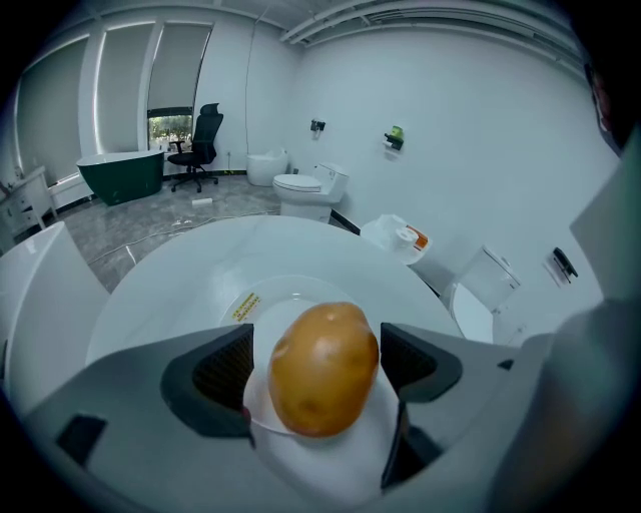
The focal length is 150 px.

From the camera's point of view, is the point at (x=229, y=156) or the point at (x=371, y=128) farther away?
point at (x=229, y=156)

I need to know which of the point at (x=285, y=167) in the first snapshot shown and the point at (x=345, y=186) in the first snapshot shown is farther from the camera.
point at (x=285, y=167) in the first snapshot shown

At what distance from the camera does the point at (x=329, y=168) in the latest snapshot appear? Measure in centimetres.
141

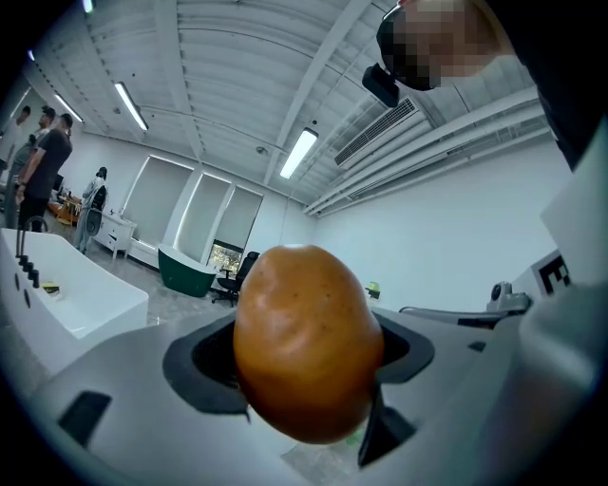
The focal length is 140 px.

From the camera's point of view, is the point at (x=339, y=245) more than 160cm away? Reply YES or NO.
YES

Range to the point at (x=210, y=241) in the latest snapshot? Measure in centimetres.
286

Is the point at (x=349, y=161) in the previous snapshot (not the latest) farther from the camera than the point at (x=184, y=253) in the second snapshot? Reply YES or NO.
NO

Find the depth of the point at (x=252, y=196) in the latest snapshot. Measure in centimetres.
333

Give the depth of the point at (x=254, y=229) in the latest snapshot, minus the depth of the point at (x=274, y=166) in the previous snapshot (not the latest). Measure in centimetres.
118

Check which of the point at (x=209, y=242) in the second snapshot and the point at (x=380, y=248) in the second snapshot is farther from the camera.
point at (x=209, y=242) in the second snapshot

